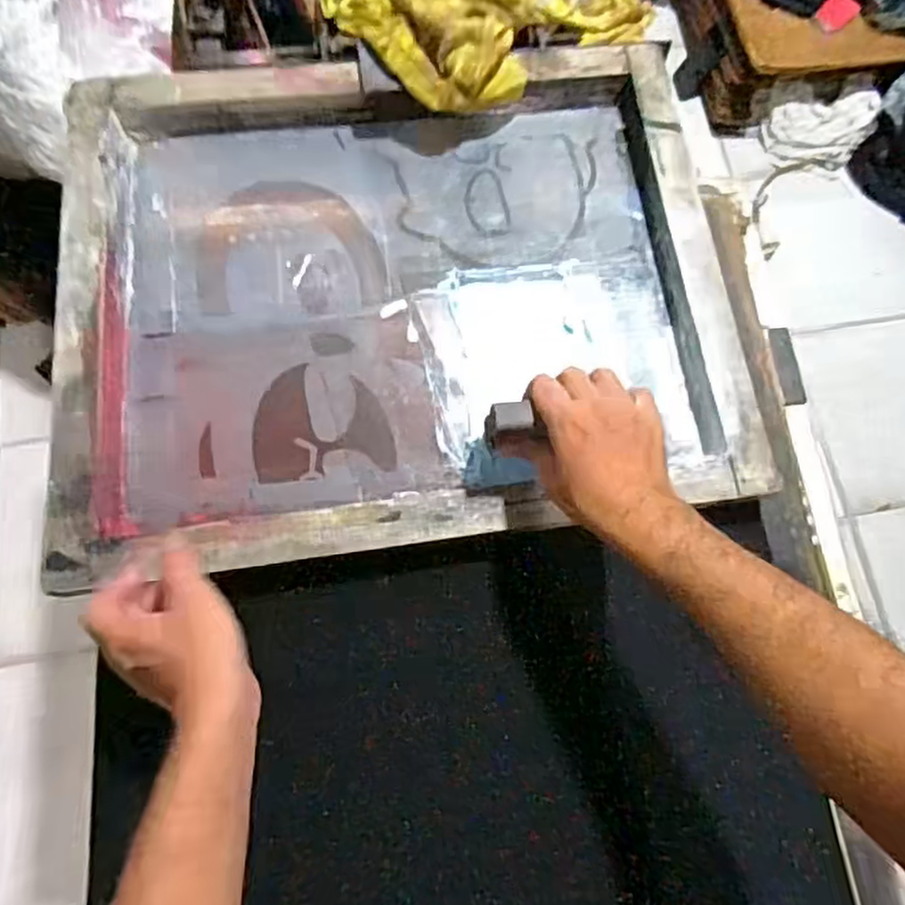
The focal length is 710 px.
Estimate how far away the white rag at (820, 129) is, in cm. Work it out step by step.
Edge pixels: (759, 136), (878, 117)
Physical span ~ 27.8 cm
Span in the image = sqrt((878 - 759)**2 + (136 - 117)**2) = 121 px
Distance = focal length * physical span / span in the image = 710 * 27.8 / 121 = 163.1 cm
